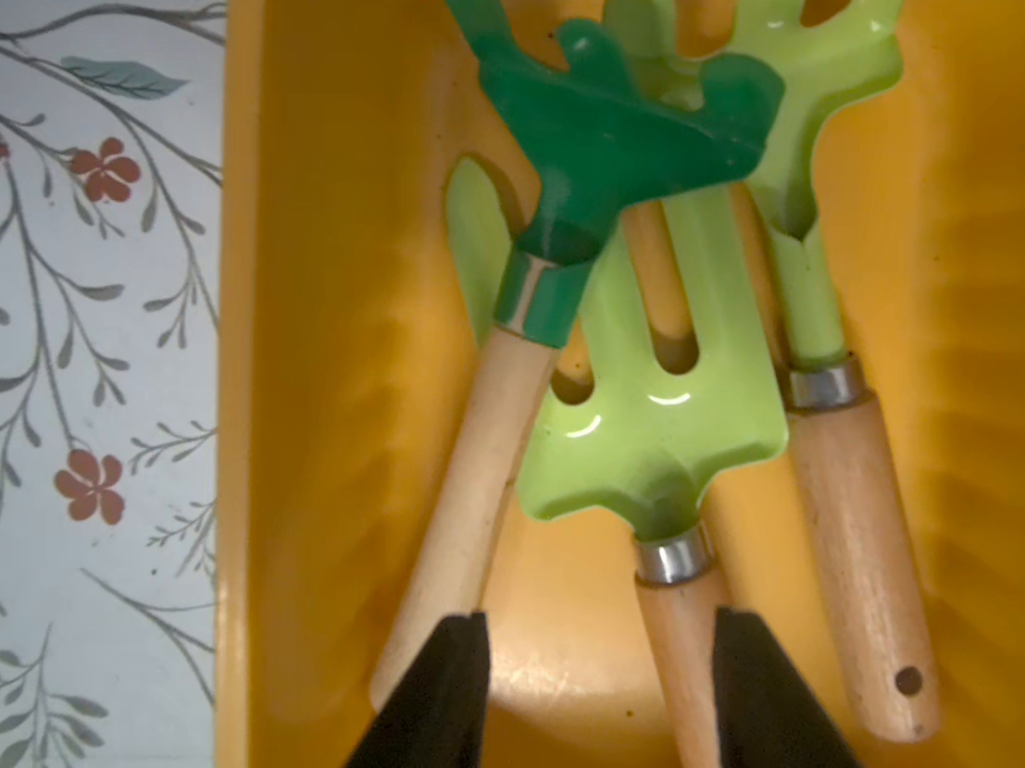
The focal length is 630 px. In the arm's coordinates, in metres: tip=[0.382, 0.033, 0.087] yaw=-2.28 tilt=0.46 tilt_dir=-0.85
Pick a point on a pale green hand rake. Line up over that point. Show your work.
Pale green hand rake: pixel (652, 411)
Spot straight below the gripper: (572, 503)
Offset right in the picture ≈ 0.019 m
Offset up in the picture ≈ 0.022 m
Picture right, in the arm's axes = (cos(yaw), sin(yaw)) = (cos(-2.28), sin(-2.28)) = (-0.651, -0.759)
Picture up, in the arm's axes = (-sin(yaw), cos(yaw)) = (0.759, -0.651)
Move = offset right × picture right + offset up × picture up = 0.019 × (-0.651, -0.759) + 0.022 × (0.759, -0.651) = (0.004, -0.029) m
Goal = tip + move = (0.382, 0.033) + (0.004, -0.029) = (0.386, 0.004) m
Distance to move = √(0.004² + (-0.029)²) = 0.029 m
Lined up to begin with (within 0.02 m)? 0.029 ≥ 0.02, so no
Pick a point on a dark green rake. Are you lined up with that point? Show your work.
Dark green rake: pixel (597, 133)
Spot straight below the gripper: (572, 503)
Offset right in the picture ≈ 0.004 m
Offset up in the picture ≈ 0.081 m
Picture right, in the arm's axes = (cos(yaw), sin(yaw)) = (cos(-2.28), sin(-2.28)) = (-0.651, -0.759)
Picture up, in the arm's axes = (-sin(yaw), cos(yaw)) = (0.759, -0.651)
Move = offset right × picture right + offset up × picture up = 0.004 × (-0.651, -0.759) + 0.081 × (0.759, -0.651) = (0.059, -0.056) m
Goal = tip + move = (0.382, 0.033) + (0.059, -0.056) = (0.441, -0.023) m
Distance to move = √(0.059² + (-0.056)²) = 0.081 m
Lined up (within 0.02 m)? 0.081 ≥ 0.02, so no
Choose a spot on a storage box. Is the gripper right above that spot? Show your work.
Storage box: pixel (252, 411)
Spot straight below the gripper: (572, 503)
Offset right in the picture ≈ -0.052 m
Offset up in the picture ≈ 0.033 m
Picture right, in the arm's axes = (cos(yaw), sin(yaw)) = (cos(-2.28), sin(-2.28)) = (-0.651, -0.759)
Picture up, in the arm's axes = (-sin(yaw), cos(yaw)) = (0.759, -0.651)
Move = offset right × picture right + offset up × picture up = -0.052 × (-0.651, -0.759) + 0.033 × (0.759, -0.651) = (0.059, 0.018) m
Goal = tip + move = (0.382, 0.033) + (0.059, 0.018) = (0.441, 0.051) m
Distance to move = √(0.059² + 0.018²) = 0.062 m
Lined up (within 0.02 m)? 0.062 ≥ 0.02, so no
